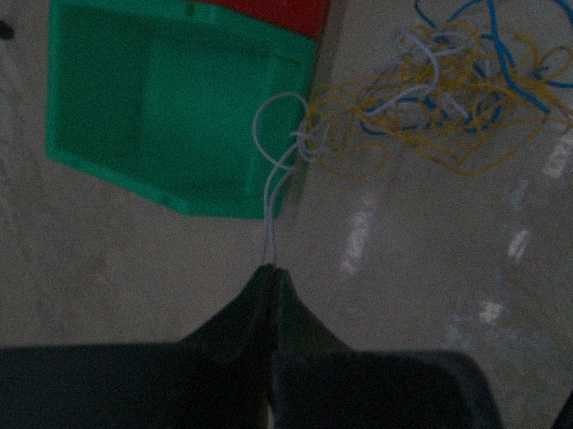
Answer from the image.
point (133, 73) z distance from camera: 29.7cm
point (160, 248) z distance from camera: 34.1cm
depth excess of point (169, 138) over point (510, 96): 11.5cm
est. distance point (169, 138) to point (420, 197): 21.7cm
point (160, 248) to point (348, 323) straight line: 19.4cm
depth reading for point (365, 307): 26.2cm
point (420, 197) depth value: 23.2cm
